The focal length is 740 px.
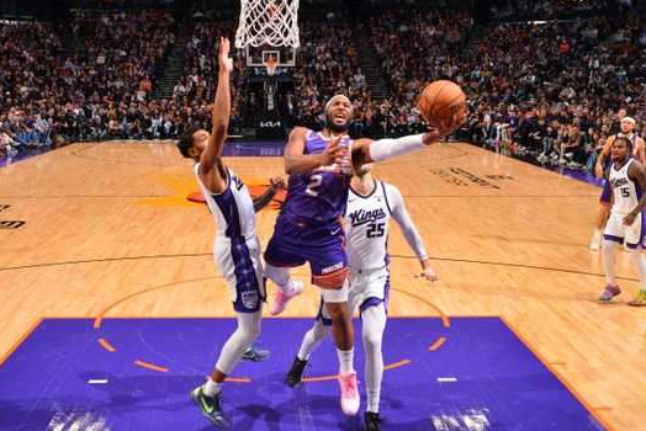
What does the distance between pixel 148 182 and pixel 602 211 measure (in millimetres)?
9991

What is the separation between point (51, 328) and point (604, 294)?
217 inches

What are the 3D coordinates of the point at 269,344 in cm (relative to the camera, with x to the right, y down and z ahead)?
(-46, 111, 637)

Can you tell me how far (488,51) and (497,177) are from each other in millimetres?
16204

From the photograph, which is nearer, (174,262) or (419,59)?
(174,262)

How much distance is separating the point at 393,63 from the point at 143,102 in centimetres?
1092

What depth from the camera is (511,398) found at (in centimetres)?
538

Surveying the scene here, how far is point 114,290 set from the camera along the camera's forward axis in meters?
7.98

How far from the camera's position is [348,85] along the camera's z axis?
29.7 m

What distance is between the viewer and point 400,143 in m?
3.96

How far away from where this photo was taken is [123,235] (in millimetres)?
10835

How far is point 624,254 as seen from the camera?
990cm

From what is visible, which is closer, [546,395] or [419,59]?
[546,395]

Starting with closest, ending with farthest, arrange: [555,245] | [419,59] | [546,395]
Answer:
1. [546,395]
2. [555,245]
3. [419,59]

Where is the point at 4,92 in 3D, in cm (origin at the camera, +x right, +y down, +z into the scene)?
(-1139, -439, 2599)

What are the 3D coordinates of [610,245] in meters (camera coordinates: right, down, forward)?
(2.92, 0.31, 7.70)

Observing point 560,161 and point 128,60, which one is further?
point 128,60

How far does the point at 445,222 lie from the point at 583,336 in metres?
5.52

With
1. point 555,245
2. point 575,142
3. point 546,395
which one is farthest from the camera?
point 575,142

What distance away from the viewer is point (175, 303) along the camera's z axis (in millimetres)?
7527

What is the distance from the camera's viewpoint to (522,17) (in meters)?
33.2

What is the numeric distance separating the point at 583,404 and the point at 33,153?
1963 cm

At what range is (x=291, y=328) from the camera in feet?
22.3
